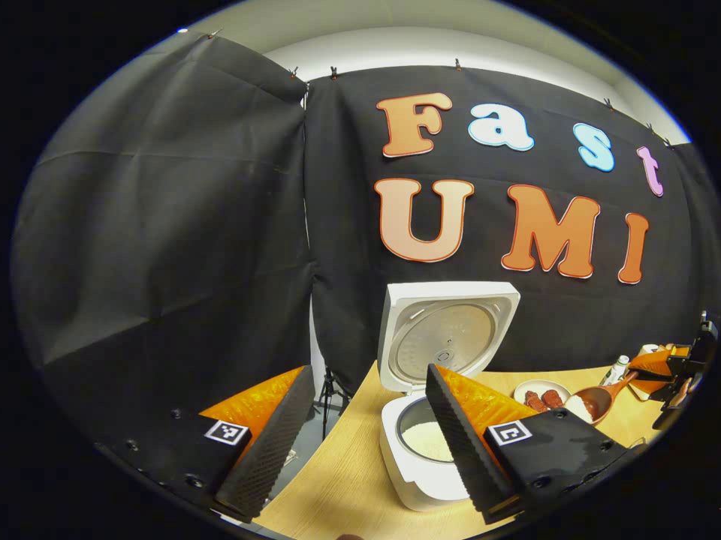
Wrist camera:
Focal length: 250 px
(1) I want to know how far pixel [239, 418] is from the camera. Measure in centimetres.
Solution: 7.8cm.
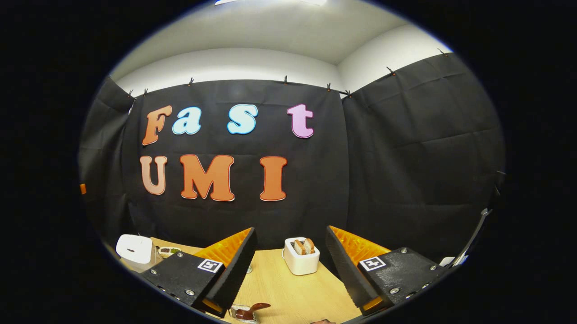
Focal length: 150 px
(2) I want to know how far pixel [271, 151] is from the camera. Measure in centimetres.
Solution: 85.8cm.
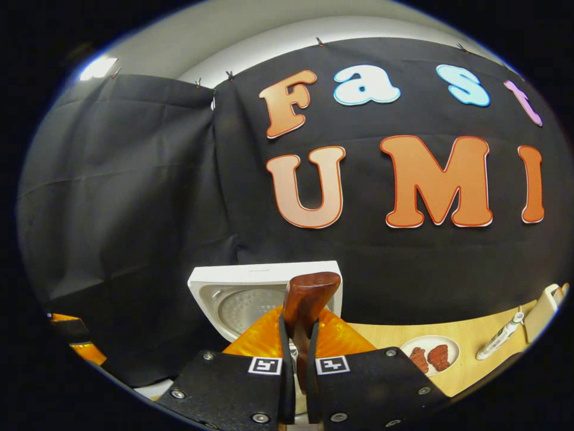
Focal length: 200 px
(3) I want to know how far pixel [244, 172] is from the camera. Measure in centimetres.
Solution: 82.5cm.
